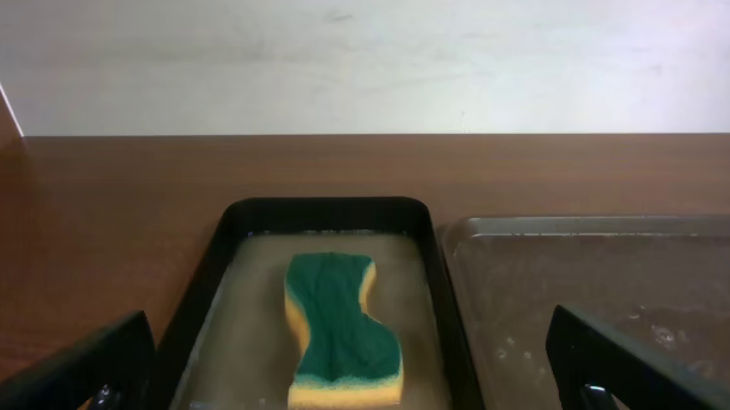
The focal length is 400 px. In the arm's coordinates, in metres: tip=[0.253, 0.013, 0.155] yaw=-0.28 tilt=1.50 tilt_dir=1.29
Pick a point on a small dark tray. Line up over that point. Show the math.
Small dark tray: at (268, 216)
Spot straight below the gripper: below the image
Gap right in the image ≈ -0.085 m
Gap up in the image ≈ 0.263 m
Image right, in the arm's axes = (cos(yaw), sin(yaw)) = (cos(-0.28), sin(-0.28)) = (0.961, -0.276)
Image up, in the arm's axes = (-sin(yaw), cos(yaw)) = (0.276, 0.961)
Move = gap right × image right + gap up × image up = -0.085 × (0.961, -0.276) + 0.263 × (0.276, 0.961) = (-0.009, 0.276) m
Goal = tip + move = (0.253, 0.013) + (-0.009, 0.276) = (0.244, 0.289) m
Distance to move = √((-0.009)² + 0.276²) = 0.276 m
Lined up already (within 0.02 m)? 0.276 ≥ 0.02, so no
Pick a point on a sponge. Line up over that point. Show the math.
Sponge: at (350, 372)
Spot straight below the gripper: below the image
Gap right in the image ≈ -0.002 m
Gap up in the image ≈ 0.084 m
Image right, in the arm's axes = (cos(yaw), sin(yaw)) = (cos(-0.28), sin(-0.28)) = (0.961, -0.276)
Image up, in the arm's axes = (-sin(yaw), cos(yaw)) = (0.276, 0.961)
Move = gap right × image right + gap up × image up = -0.002 × (0.961, -0.276) + 0.084 × (0.276, 0.961) = (0.021, 0.081) m
Goal = tip + move = (0.253, 0.013) + (0.021, 0.081) = (0.274, 0.094) m
Distance to move = √(0.021² + 0.081²) = 0.084 m
Lined up already (within 0.02 m)? 0.084 ≥ 0.02, so no
